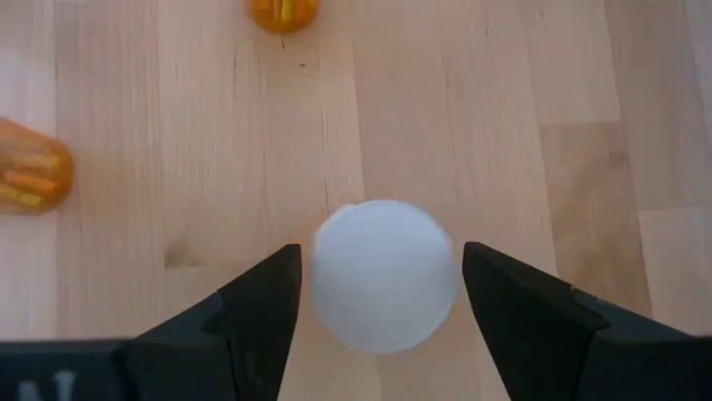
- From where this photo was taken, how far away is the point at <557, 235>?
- Maybe 0.182 m.
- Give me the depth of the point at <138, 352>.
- About 0.035 m from the camera.
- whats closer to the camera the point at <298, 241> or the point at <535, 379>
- The point at <535, 379> is in front.
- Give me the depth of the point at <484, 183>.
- The point at <484, 183> sits about 0.181 m away.
